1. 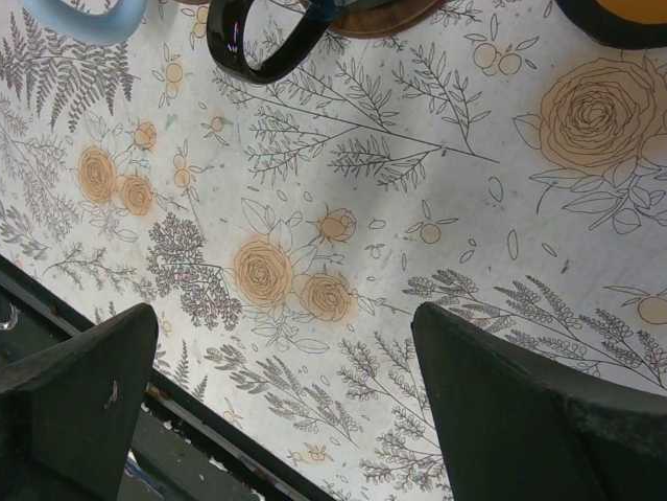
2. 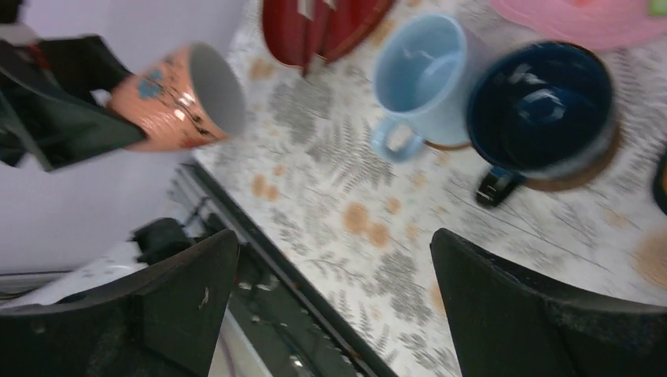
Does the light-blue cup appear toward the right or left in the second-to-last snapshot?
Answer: Left
